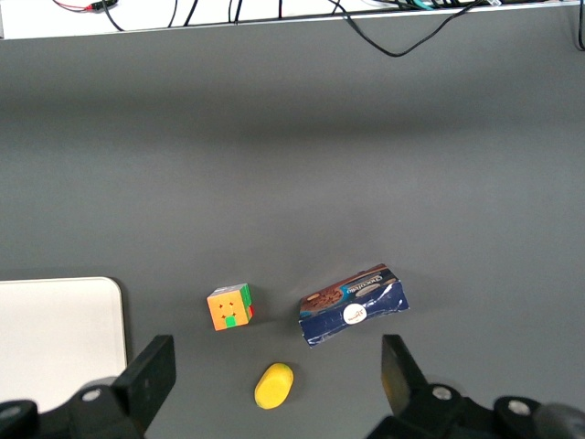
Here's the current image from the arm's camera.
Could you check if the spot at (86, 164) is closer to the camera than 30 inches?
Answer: yes
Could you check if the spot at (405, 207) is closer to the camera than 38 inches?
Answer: yes
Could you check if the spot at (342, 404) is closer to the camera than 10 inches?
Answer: no
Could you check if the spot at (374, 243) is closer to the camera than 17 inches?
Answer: no
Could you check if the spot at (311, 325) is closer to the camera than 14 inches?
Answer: no
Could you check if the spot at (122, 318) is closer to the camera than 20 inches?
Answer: no
